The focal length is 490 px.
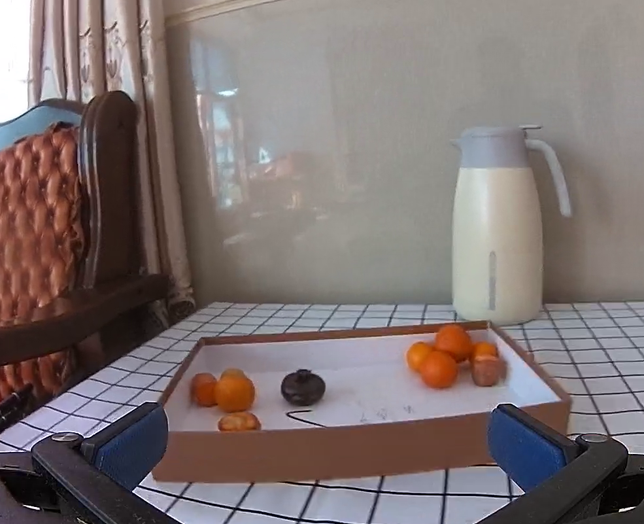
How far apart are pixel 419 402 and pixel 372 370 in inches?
3.48

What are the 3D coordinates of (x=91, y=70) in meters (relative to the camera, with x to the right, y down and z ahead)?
(-0.445, -0.374, 0.824)

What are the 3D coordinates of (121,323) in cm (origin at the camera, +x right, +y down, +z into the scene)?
(-33.3, 9.9, 76.4)

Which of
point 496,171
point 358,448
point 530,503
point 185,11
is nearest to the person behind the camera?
point 530,503

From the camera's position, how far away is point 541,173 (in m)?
0.725

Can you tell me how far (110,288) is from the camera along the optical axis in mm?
728

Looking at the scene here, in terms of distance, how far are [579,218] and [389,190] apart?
0.323m

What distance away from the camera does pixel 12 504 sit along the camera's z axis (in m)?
0.061

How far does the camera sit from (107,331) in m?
0.726

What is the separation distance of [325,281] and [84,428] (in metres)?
0.518

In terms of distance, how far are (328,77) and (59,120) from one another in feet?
1.691

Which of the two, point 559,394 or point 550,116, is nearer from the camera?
point 559,394

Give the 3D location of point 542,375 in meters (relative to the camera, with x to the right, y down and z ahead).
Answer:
(0.195, 0.099, 0.394)

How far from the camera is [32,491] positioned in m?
0.077

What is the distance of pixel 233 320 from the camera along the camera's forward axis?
768 millimetres

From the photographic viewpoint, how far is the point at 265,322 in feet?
2.481

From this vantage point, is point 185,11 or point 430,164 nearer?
point 430,164

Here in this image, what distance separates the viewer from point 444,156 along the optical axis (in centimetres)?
77.3

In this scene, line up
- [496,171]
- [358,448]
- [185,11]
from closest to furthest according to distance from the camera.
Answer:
[358,448]
[496,171]
[185,11]

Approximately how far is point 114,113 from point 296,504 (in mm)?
726

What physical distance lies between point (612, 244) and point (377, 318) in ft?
1.366

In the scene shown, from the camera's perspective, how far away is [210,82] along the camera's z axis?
2.821 feet
